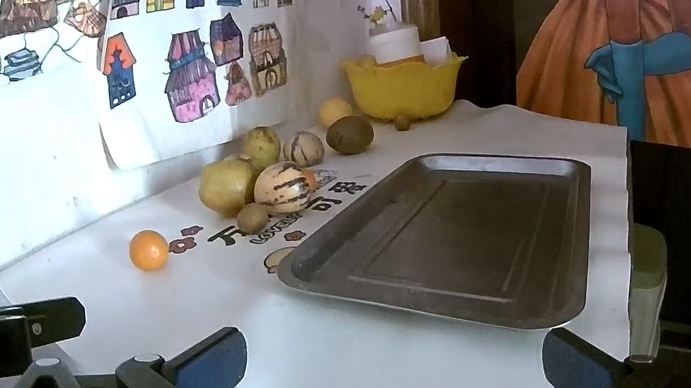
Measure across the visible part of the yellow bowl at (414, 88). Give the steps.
Physical size ≈ 16.9 cm
Edge pixels: (352, 89), (456, 86)
Size in the image = √((456 - 352)² + (89 - 86)²) = 104 px
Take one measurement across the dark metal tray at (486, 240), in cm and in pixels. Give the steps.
Physical size ≈ 20.9 cm
Edge pixels: (313, 233), (589, 246)
Size in the image = √((589 - 313)² + (246 - 233)²) = 276 px
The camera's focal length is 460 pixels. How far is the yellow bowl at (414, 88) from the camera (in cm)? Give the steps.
Distance = focal length × physical size / size in the image = 460 × 16.9 / 104 = 74.7 cm
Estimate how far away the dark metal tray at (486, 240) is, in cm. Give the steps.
Distance = focal length × physical size / size in the image = 460 × 20.9 / 276 = 34.8 cm
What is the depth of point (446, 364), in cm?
23.4
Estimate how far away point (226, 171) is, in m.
0.413
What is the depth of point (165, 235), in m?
0.398
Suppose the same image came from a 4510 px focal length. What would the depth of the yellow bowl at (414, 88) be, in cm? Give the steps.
Distance = focal length × physical size / size in the image = 4510 × 16.9 / 104 = 732.9 cm
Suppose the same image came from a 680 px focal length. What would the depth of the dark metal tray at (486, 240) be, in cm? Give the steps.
Distance = focal length × physical size / size in the image = 680 × 20.9 / 276 = 51.5 cm
